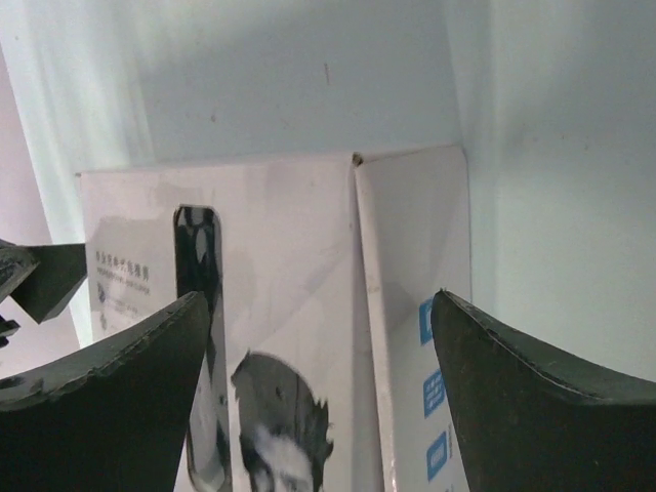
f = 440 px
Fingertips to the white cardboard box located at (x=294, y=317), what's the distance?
1.3 cm
